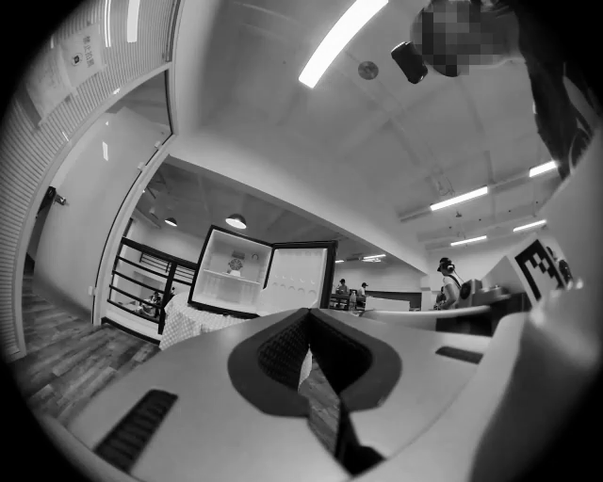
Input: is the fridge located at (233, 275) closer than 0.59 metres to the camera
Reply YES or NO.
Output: NO
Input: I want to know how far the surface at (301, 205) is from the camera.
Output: I'd say 2.10 metres.
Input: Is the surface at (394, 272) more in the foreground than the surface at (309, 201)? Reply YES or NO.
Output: NO
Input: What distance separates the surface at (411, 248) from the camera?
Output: I'd estimate 3.62 metres.
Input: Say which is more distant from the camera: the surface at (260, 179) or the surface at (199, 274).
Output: The surface at (260, 179) is deeper.
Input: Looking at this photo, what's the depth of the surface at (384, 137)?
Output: Estimated at 1.72 metres.
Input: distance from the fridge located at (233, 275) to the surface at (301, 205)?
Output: 1.55 metres
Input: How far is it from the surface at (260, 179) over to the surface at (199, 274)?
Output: It comes to 1.59 metres.
